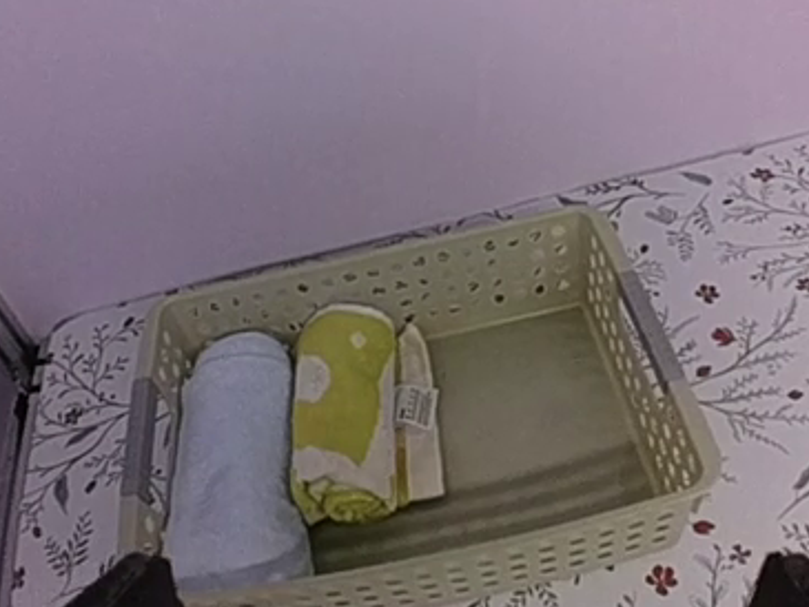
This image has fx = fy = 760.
For the slowest grab of the perforated basket at column 579, row 446, should the gripper parked at the left or right edge of the picture be used?
left

Should a rope on the cloth at column 238, row 535 be pulled leftwards to centre it in the frame?
no

